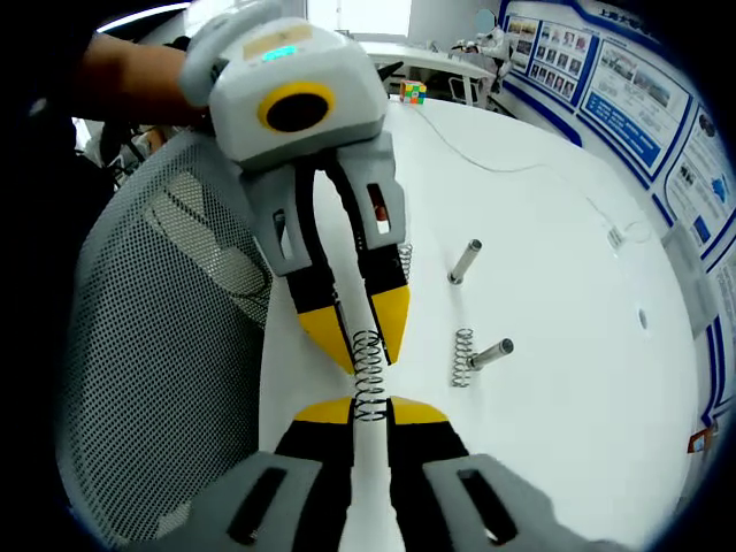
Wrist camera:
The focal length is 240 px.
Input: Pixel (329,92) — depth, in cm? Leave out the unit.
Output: 6.3
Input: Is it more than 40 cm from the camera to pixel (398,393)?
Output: No.
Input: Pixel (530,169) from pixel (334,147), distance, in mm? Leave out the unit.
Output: 465
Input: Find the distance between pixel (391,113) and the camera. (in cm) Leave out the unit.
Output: 45.4
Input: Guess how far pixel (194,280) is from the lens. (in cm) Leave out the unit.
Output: 17.0
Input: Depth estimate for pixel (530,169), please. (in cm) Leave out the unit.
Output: 37.7
